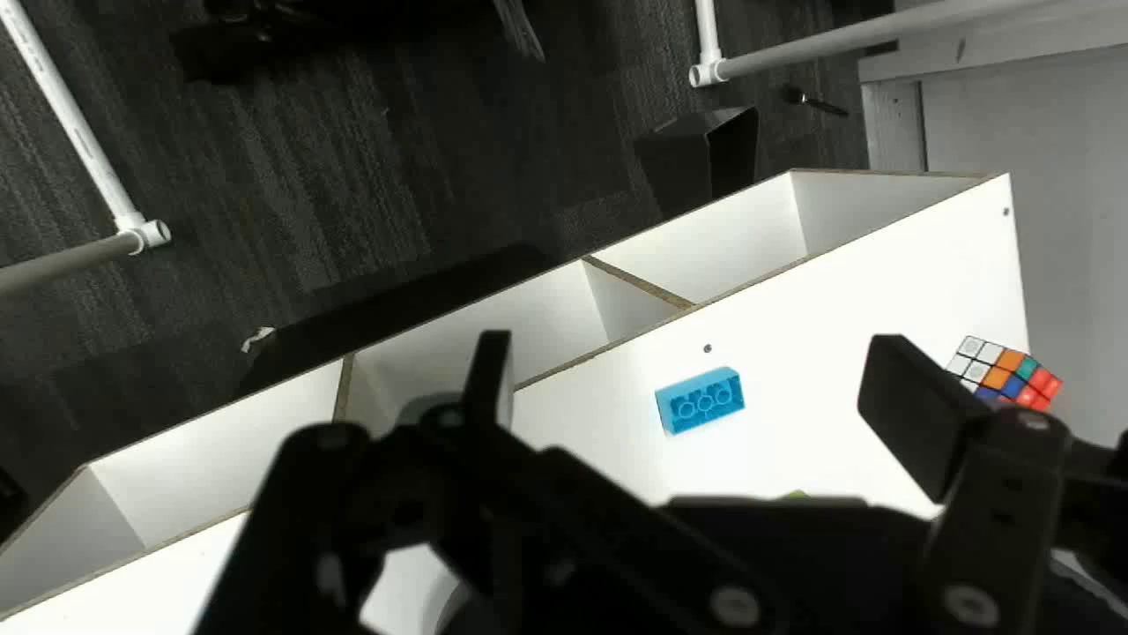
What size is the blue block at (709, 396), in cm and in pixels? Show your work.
Actual size ≈ 7.0 cm
Edge pixels: (660, 414), (740, 385)
Size in pixels = √((740 − 660)² + (414 − 385)²) = 85 px
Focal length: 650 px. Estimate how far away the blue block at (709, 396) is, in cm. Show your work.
Depth = focal length × actual size ÷ size in pixels = 650 × 7.0 ÷ 85 = 53.5 cm
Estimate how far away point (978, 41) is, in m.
1.113
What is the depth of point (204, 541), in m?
0.447
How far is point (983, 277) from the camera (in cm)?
57.2
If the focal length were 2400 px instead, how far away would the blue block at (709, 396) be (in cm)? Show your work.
Depth = focal length × actual size ÷ size in pixels = 2400 × 7.0 ÷ 85 = 197.6 cm
